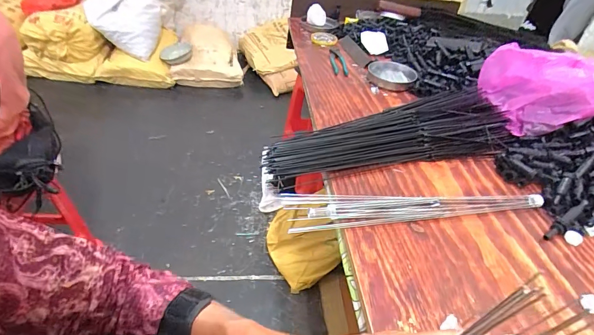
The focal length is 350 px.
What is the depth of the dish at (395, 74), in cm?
95.5
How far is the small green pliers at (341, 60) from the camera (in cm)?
101.8
